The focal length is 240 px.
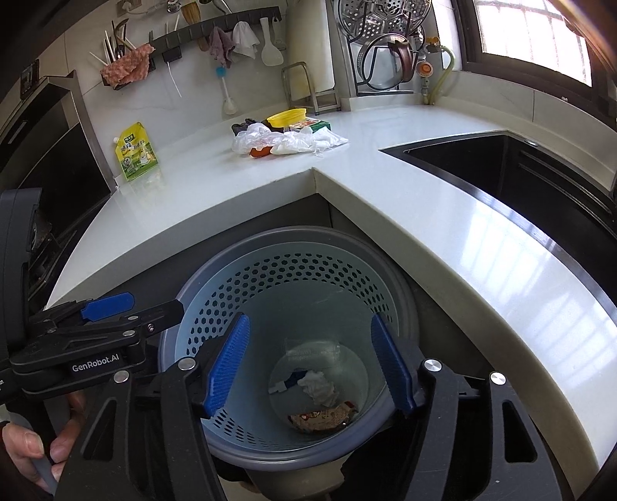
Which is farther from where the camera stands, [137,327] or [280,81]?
[280,81]

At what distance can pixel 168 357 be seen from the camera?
20.5 centimetres

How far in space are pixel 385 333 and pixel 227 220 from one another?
234 mm

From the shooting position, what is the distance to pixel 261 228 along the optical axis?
11.86 inches

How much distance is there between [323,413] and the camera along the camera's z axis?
332 mm

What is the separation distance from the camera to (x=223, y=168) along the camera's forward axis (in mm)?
351

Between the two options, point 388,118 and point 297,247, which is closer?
point 297,247

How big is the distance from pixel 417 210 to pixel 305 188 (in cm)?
15.4

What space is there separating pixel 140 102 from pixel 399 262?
2.813 feet

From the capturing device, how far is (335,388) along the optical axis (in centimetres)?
37.6

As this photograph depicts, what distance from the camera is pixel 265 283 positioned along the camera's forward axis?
34.3cm

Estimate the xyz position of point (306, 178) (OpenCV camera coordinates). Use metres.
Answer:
(-0.004, -0.104, 0.278)

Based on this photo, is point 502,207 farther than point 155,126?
No

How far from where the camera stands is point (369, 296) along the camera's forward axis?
27.8 cm

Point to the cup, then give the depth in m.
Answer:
(312, 351), 0.427 m

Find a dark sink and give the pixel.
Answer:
[521,174]

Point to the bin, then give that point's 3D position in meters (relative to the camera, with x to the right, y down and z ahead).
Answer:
[301,235], at (-0.010, -0.034, 0.291)

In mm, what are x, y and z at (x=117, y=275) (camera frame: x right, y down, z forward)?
(-254, 16, 237)

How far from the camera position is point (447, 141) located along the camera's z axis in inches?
11.54

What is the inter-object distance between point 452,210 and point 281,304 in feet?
0.931
